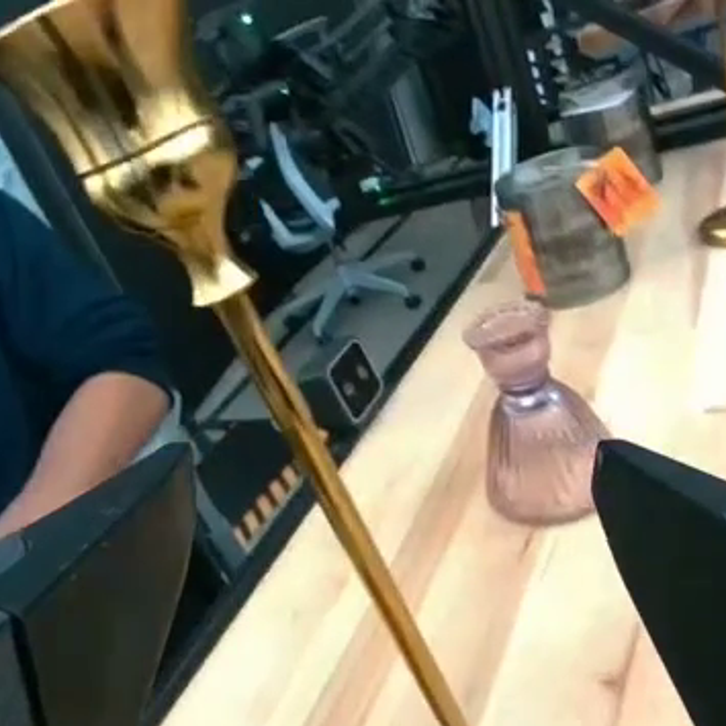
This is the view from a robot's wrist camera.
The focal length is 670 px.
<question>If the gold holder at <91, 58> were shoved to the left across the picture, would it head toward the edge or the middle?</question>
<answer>the edge</answer>
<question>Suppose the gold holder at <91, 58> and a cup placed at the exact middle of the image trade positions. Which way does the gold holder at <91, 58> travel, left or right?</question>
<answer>right</answer>
